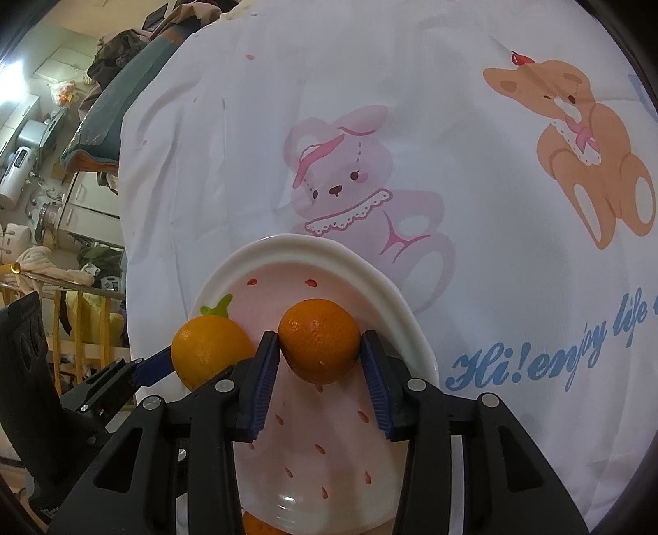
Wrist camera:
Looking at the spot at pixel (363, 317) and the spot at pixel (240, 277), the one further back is the spot at pixel (240, 277).
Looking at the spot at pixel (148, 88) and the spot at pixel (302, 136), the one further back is the spot at pixel (148, 88).
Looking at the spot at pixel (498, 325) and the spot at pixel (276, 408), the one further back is the spot at pixel (276, 408).
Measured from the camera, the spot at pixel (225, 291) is 18.0 centimeters away.
